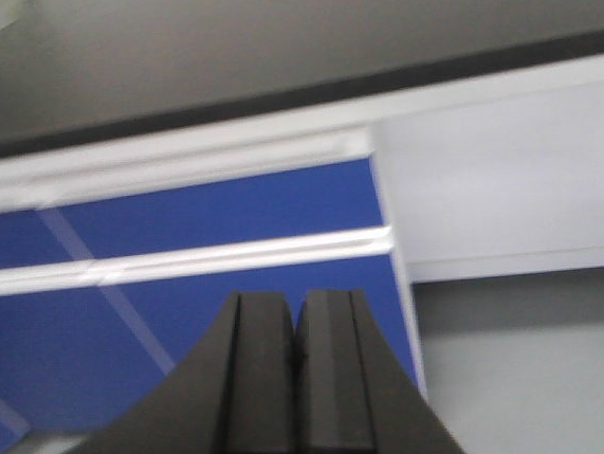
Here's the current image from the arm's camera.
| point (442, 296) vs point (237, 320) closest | point (237, 320) |
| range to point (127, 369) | 0.863 meters |
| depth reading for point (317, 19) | 0.550 meters |
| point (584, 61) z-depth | 0.423 meters |
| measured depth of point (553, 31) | 0.417 meters |
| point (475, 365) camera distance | 1.130 meters |
